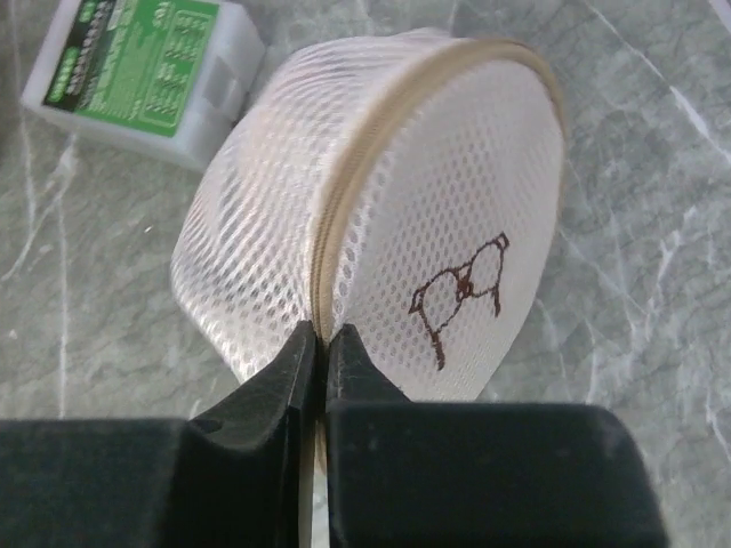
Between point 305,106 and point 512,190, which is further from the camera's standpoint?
point 512,190

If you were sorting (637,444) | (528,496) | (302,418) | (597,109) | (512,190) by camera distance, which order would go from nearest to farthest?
1. (528,496)
2. (302,418)
3. (512,190)
4. (637,444)
5. (597,109)

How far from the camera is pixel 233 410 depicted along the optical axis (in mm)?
80

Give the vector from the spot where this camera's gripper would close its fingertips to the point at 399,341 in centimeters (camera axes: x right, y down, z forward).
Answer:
(2.2, 0.3, 0.8)

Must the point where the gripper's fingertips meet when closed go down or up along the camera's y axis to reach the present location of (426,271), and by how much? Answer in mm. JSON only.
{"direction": "up", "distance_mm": 19}

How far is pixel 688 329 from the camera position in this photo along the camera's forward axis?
0.250m

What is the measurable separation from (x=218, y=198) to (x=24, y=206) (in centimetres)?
22.1

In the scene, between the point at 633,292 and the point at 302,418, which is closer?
the point at 302,418

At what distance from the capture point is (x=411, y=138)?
13.9 cm

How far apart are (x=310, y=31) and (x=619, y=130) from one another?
18.3 cm

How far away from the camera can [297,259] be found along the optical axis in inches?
5.38

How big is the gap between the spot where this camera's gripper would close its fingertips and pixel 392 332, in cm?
2.0

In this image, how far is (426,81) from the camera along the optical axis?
0.458ft

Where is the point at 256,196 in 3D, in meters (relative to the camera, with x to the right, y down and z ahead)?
(-0.032, -0.023, 0.144)

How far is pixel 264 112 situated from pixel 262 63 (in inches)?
6.45

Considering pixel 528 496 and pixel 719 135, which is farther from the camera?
pixel 719 135

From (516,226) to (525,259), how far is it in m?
0.019

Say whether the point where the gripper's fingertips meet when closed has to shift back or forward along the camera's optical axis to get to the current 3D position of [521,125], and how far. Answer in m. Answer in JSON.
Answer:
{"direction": "forward", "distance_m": 0.023}

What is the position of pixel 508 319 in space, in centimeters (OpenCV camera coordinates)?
(5.8, 1.8, 20.3)

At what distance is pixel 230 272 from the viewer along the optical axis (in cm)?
14.8

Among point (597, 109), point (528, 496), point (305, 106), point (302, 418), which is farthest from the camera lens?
point (597, 109)

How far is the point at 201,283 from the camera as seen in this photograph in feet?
0.502

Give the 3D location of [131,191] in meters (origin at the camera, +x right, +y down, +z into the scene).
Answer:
(-0.140, -0.049, 0.290)

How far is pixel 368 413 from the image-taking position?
0.111 ft

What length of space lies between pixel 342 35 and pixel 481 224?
0.177 metres

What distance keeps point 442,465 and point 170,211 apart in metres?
0.285

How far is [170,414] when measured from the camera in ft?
0.888
